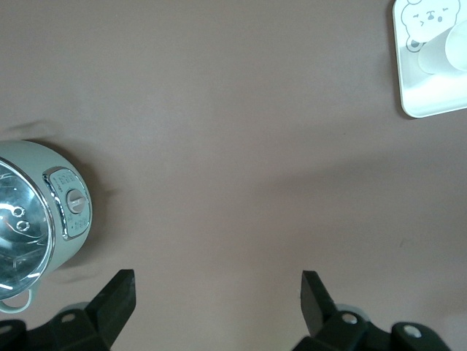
Operator: How far apart are the fingertips and the pot at (33,219)?
Robot: 434 millimeters
